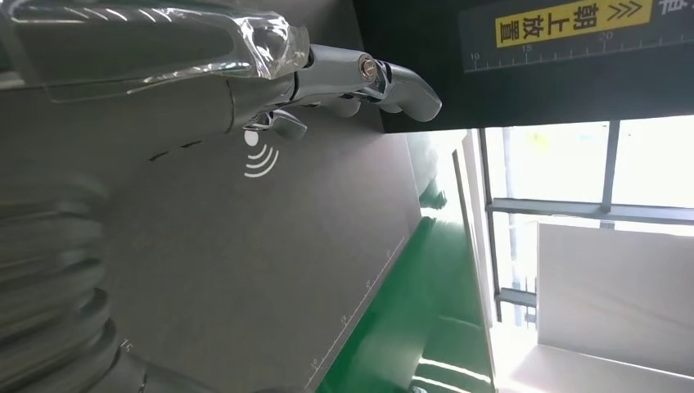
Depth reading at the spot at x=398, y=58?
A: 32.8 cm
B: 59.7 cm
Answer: A
